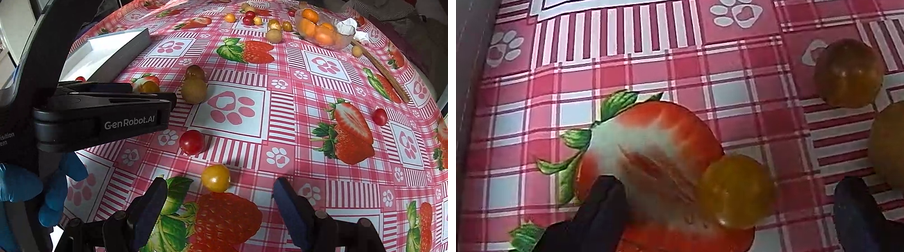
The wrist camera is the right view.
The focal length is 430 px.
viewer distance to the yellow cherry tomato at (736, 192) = 11.0 cm
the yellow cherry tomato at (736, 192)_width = 2.2 cm
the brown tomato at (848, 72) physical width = 2.3 cm
